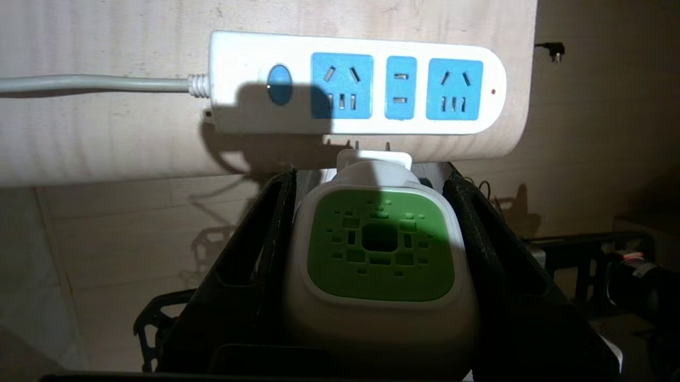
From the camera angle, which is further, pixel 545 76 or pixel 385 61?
pixel 545 76

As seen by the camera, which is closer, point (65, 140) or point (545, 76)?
point (65, 140)

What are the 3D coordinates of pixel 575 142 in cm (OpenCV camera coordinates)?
(78.6, -18.0, 115.2)

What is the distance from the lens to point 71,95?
19.4cm

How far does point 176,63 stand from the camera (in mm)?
200

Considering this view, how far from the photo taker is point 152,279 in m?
0.976

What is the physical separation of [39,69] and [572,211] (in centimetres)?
145.0

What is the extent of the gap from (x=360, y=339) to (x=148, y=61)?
20.0cm

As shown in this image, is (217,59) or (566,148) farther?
(566,148)

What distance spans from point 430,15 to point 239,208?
2.779 feet

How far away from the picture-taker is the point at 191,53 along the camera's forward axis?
200 mm

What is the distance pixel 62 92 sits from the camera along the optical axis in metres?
0.193

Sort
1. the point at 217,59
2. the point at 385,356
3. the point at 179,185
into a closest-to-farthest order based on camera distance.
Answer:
the point at 385,356 → the point at 217,59 → the point at 179,185

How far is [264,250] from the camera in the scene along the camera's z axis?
0.089 meters

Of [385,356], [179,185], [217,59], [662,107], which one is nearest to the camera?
[385,356]

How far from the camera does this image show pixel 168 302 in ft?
1.473

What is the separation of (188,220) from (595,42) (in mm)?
1318

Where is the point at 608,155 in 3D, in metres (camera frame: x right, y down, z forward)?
(0.923, -0.144, 1.186)

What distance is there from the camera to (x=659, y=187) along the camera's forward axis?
1.272 m

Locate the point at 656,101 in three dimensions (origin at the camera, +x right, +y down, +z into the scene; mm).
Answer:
(1058, -320, 1152)

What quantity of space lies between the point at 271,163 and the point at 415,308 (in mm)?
170

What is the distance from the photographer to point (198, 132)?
21.3cm

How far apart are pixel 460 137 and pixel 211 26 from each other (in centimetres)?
17.6
